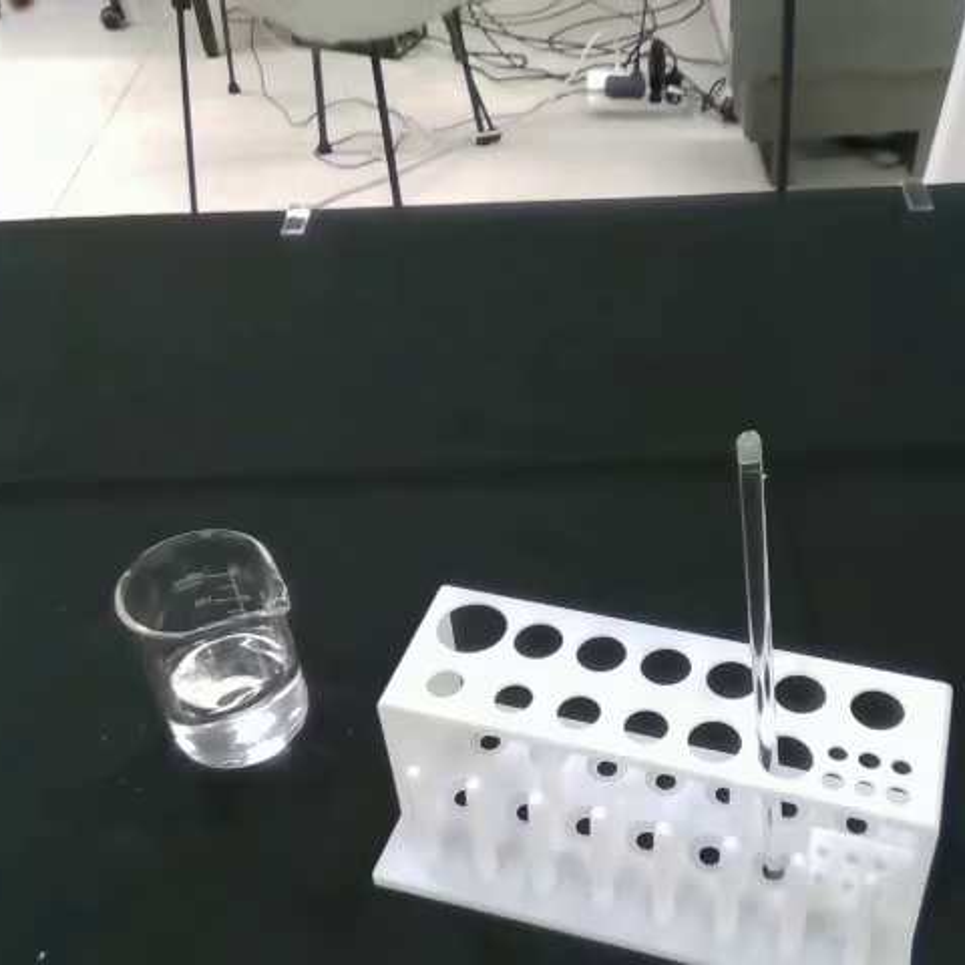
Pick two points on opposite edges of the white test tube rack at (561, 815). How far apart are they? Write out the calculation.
Real size ≈ 22.5 cm
Opposite edges: (387, 739), (934, 845)
Size in pixels = √((934 - 387)² + (845 - 739)²) = 557 px
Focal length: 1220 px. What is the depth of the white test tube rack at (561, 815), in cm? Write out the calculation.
Distance = focal length × real size / size in pixels = 1220 × 22.5 / 557 = 49.3 cm
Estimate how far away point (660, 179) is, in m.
2.68
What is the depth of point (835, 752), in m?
0.49
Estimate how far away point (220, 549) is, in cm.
57.9
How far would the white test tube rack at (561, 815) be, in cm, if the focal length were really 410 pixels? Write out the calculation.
Distance = focal length × real size / size in pixels = 410 × 22.5 / 557 = 16.6 cm
